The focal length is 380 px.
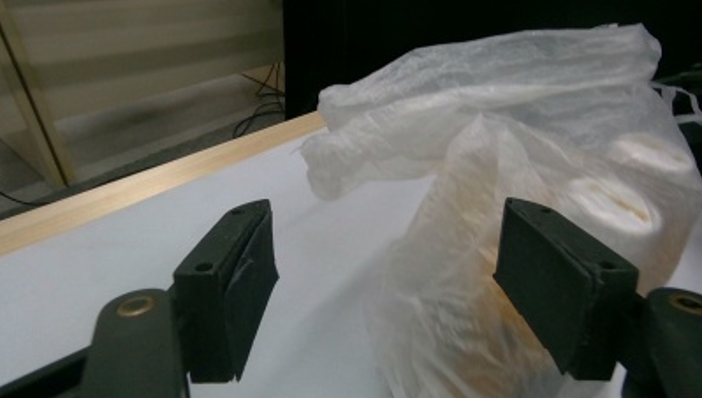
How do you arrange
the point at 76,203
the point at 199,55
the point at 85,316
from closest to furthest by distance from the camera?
the point at 85,316
the point at 76,203
the point at 199,55

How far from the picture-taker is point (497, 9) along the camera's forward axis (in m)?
1.059

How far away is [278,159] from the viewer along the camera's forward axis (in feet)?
1.401

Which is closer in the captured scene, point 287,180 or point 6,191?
point 287,180

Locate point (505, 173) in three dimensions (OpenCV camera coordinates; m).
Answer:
(0.068, -0.011, 0.167)

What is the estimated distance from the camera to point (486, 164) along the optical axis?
0.169 metres

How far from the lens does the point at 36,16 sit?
1.109m

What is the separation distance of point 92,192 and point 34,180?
4.252ft

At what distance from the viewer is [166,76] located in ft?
5.046

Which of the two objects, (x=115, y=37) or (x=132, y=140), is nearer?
(x=115, y=37)

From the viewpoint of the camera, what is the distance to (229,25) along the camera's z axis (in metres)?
1.679

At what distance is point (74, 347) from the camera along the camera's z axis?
235 mm

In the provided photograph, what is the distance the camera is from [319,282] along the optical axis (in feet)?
0.979

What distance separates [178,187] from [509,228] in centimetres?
33.9

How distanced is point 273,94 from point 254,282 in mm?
2277

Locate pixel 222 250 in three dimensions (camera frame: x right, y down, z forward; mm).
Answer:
(-25, 10, 75)

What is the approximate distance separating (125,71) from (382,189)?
1388 millimetres

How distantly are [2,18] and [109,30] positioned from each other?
293mm

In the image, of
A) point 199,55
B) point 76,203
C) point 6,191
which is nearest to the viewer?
point 76,203

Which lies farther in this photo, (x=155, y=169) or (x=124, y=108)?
(x=124, y=108)

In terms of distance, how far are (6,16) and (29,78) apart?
0.171 m

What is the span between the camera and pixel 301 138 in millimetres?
467

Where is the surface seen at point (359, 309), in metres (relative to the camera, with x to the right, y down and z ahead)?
(0.007, 0.082, 0.283)
